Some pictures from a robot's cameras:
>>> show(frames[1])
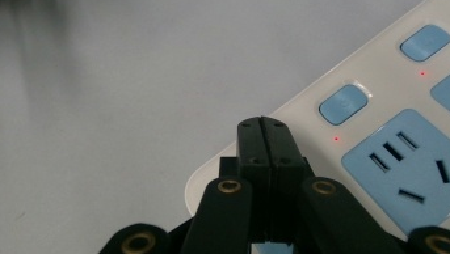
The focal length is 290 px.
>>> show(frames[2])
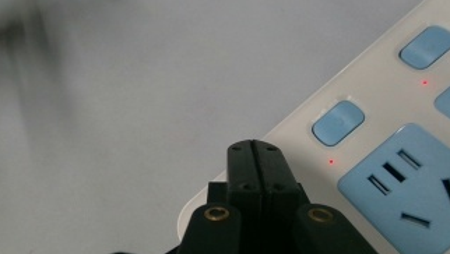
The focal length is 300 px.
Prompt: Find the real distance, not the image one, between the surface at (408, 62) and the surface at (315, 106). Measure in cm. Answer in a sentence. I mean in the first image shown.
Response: In the real scene, the surface at (408, 62) and the surface at (315, 106) are separated by 4.1 centimetres, point to point.

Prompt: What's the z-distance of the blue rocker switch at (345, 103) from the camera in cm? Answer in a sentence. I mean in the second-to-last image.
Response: In camera coordinates, the blue rocker switch at (345, 103) has a depth of 11.1 centimetres.

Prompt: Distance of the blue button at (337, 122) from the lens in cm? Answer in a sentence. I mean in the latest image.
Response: Looking through the camera, the blue button at (337, 122) is about 11.2 centimetres away.

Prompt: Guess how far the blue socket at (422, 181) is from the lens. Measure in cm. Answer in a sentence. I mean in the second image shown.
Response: In camera coordinates, the blue socket at (422, 181) has a depth of 9.5 centimetres.

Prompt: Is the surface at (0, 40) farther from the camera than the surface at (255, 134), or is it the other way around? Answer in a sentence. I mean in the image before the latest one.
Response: Looking at the surface at (0, 40) and the surface at (255, 134), the one further back is the surface at (0, 40).

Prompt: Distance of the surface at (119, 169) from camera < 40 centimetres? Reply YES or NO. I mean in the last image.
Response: YES

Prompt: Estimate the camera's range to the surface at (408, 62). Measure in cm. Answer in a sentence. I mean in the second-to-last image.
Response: The surface at (408, 62) lies at roughly 11.1 centimetres from the camera.

